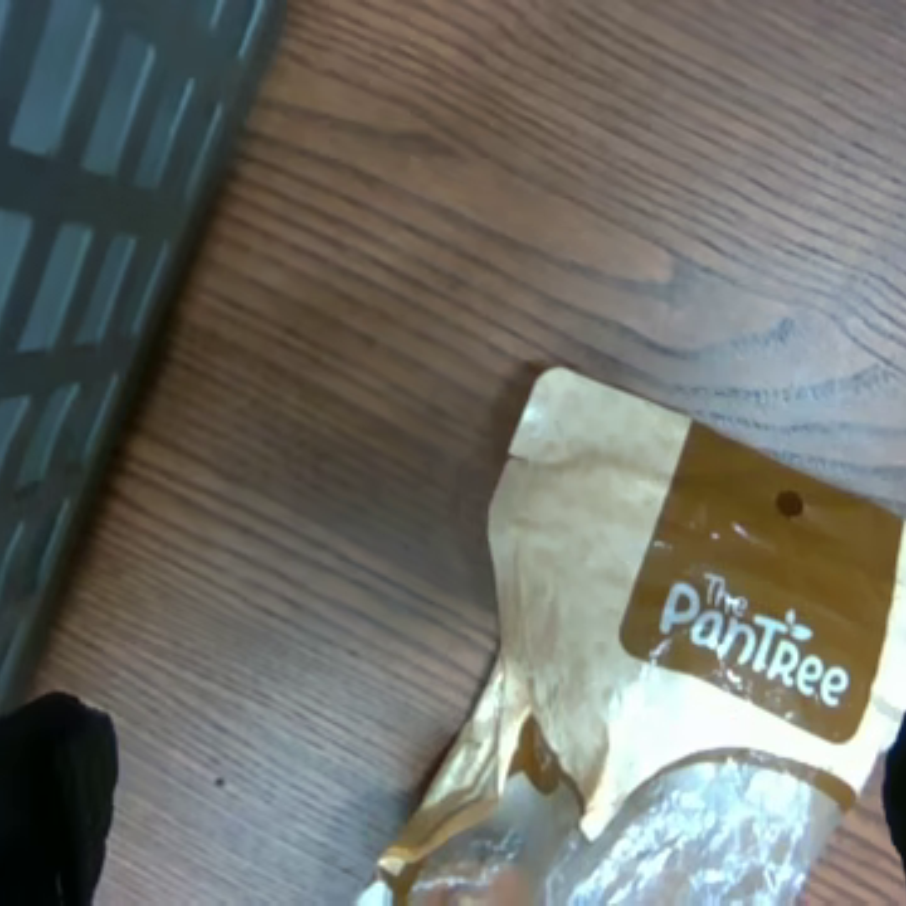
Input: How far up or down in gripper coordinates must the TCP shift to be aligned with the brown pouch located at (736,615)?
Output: Down by 57mm
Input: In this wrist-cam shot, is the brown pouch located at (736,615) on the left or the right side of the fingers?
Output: Right
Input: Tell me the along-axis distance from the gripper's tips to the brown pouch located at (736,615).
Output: Roughly 99mm
